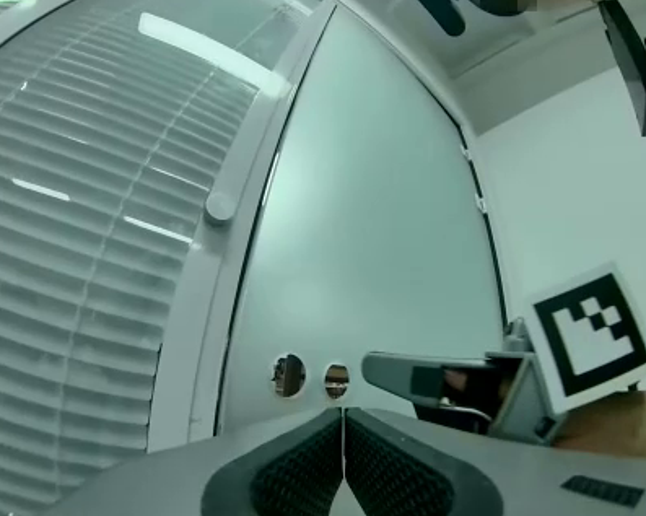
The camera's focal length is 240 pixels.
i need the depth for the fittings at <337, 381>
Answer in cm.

Approximately 27.5 centimetres.

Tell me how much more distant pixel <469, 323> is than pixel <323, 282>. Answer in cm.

Approximately 21.5 centimetres.

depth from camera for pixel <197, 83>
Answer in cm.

Approximately 29.1 centimetres.

